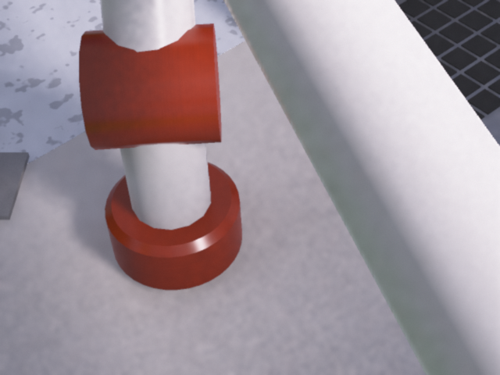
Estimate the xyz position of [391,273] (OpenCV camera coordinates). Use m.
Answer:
(0.031, 0.019, 0.195)

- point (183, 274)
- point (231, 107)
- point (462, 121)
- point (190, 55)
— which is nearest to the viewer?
point (462, 121)

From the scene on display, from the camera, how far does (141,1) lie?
37.7 cm

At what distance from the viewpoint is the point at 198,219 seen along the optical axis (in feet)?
1.473

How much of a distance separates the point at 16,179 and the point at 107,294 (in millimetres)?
102

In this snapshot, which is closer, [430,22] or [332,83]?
[332,83]

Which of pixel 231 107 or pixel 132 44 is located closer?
pixel 132 44

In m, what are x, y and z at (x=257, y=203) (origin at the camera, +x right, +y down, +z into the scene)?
(0.004, 0.009, 0.502)

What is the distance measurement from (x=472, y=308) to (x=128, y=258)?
294 millimetres

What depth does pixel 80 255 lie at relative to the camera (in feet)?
1.581

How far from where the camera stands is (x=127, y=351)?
0.439 m

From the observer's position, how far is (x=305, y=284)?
462 mm

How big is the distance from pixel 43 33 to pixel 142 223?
228 millimetres

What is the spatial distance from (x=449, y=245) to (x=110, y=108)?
0.225 meters

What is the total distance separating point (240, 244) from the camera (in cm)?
47.4

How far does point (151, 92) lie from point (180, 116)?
16 millimetres

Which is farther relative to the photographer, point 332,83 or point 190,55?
point 190,55

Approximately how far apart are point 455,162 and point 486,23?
41.9cm

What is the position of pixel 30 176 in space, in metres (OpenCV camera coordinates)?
(-0.129, -0.006, 0.524)

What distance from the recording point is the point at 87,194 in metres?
0.512

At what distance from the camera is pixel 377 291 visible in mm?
457

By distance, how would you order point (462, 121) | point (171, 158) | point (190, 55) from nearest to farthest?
1. point (462, 121)
2. point (190, 55)
3. point (171, 158)

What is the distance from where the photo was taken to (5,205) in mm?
504
